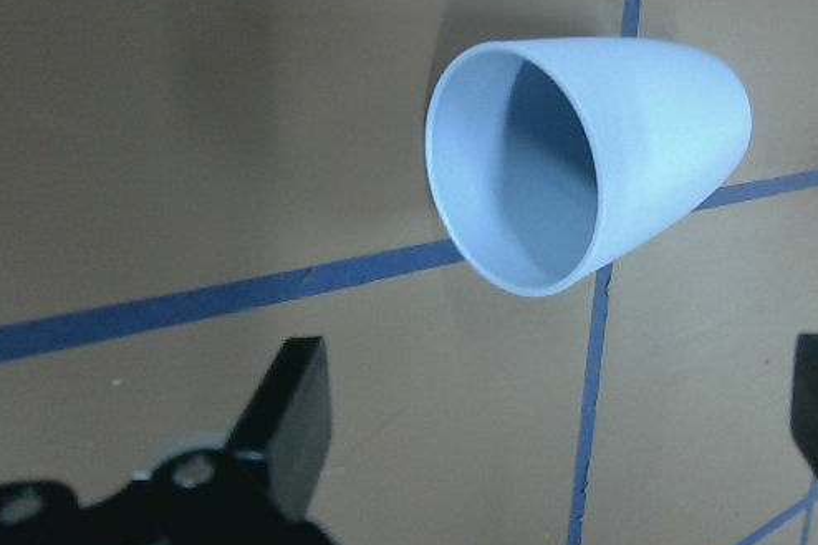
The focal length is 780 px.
Along its longest axis, the cup at (591, 115) measures 111 millimetres.
From the lens, the cup at (591, 115) is about 215 millimetres away.
The cup at (591, 115) measures 74 millimetres across.
